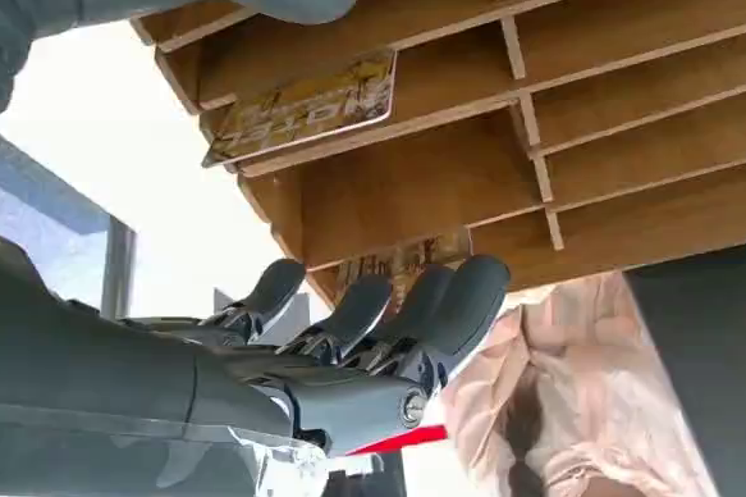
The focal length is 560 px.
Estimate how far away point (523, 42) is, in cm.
18.3
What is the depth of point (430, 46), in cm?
19.9
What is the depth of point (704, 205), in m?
0.211
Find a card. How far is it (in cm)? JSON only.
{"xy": [305, 110], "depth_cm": 15.7}
